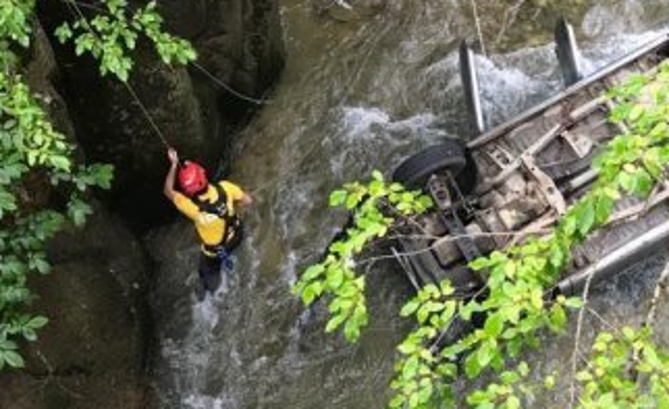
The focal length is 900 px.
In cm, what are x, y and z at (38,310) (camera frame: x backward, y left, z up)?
(-706, 228, -80)

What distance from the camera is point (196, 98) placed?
7871mm

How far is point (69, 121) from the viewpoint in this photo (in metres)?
6.69

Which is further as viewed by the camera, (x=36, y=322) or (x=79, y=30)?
(x=79, y=30)

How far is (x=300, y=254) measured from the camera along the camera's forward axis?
27.4ft

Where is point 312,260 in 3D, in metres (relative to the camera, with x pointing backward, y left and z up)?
(-8.26, 0.19, -0.50)

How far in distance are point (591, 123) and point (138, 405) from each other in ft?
14.8

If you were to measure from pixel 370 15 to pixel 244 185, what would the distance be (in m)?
2.38

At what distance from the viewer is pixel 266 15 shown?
8583 mm

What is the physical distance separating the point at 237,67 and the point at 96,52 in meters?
2.82

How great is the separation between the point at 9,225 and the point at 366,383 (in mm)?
3203

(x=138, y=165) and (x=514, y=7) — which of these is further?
(x=514, y=7)

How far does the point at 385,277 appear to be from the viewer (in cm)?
806

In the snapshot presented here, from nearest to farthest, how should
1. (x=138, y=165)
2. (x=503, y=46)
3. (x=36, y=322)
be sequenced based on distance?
(x=36, y=322)
(x=138, y=165)
(x=503, y=46)

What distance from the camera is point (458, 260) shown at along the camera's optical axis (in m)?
7.16

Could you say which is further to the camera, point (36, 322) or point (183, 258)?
point (183, 258)

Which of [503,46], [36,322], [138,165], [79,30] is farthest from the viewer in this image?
[503,46]

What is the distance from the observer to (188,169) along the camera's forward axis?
7374 mm

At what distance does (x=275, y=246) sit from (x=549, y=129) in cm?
273

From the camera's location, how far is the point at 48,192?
6.77m

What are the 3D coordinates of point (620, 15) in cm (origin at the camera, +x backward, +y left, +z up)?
(-930, -303, 200)

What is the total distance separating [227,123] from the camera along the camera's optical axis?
881 cm

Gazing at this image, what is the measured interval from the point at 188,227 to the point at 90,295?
1.39m
